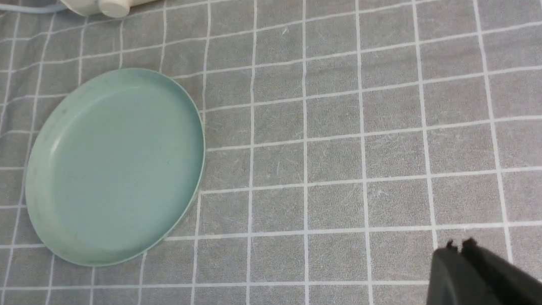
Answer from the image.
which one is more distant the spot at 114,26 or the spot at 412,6 spot at 114,26
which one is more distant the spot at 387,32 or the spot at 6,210 spot at 6,210
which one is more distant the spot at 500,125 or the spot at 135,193 spot at 135,193
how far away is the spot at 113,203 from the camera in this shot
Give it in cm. 42.8
